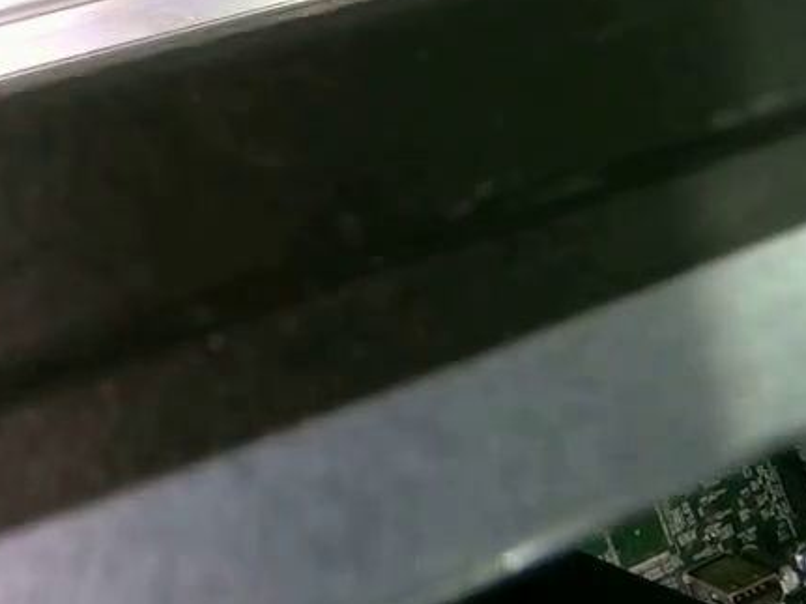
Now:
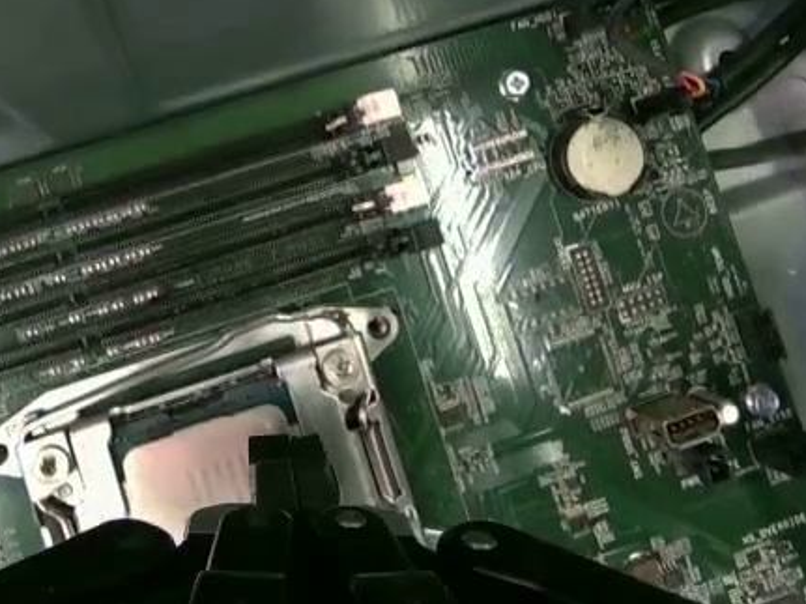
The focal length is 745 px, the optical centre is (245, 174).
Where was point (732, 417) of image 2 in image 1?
[793, 584]
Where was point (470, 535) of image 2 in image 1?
on the gripper
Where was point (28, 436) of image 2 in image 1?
out of view
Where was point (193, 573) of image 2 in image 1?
out of view
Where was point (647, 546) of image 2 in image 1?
out of view
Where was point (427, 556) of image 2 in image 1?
on the gripper
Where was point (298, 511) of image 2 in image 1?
out of view
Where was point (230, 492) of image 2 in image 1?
out of view
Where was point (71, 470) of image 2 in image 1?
out of view
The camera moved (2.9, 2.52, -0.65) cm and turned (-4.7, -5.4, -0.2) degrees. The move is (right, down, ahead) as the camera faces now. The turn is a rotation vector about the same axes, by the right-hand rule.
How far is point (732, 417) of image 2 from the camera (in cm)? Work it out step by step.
Match in image 1: (793, 584)
Lens distortion: small
Corrected for the turn = (793, 584) rotated by (4.7, 5.4, 0.2) degrees = (881, 537)
Shift in x = 881 - 732 = 149 px
Pixels from centre = 881 - 245 = 636 px
Depth = (focal length * move right - pixels from centre * move ahead) / shift = (745 * 2.9 - 636 * (-0.65)) / 149 = (2160.5 - (-413.4)) / 149 = 2573.9 / 149 = 17.3 cm
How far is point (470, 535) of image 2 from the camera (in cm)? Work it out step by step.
Match in image 1: it moves with the camera, so can't triangulate
Depth: about 10.8 cm
